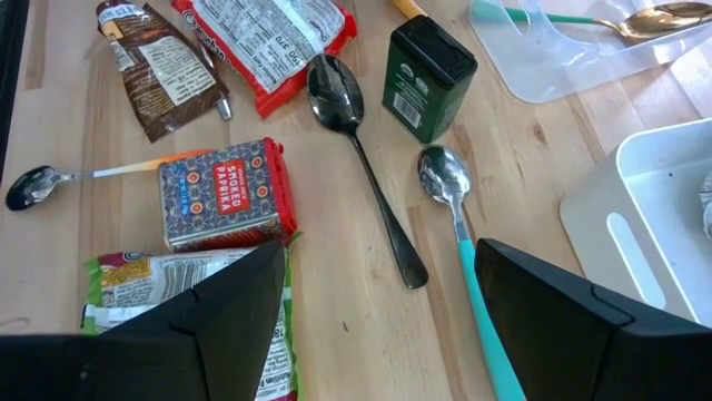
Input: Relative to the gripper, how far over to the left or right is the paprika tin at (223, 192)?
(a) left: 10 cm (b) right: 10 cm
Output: (a)
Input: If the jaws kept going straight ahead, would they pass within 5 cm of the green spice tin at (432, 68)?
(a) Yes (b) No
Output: (b)
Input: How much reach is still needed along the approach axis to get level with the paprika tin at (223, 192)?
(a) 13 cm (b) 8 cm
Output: (a)
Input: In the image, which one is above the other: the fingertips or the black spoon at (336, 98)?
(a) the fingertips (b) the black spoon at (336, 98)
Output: (b)
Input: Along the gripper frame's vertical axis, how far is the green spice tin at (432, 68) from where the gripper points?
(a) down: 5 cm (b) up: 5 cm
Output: (b)
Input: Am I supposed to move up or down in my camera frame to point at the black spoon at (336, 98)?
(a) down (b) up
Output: (b)
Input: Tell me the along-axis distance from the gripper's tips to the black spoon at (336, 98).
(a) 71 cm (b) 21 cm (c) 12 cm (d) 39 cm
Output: (b)
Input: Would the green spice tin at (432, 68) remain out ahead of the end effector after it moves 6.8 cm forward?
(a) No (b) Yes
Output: (b)
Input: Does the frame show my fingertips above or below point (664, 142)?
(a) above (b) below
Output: (b)
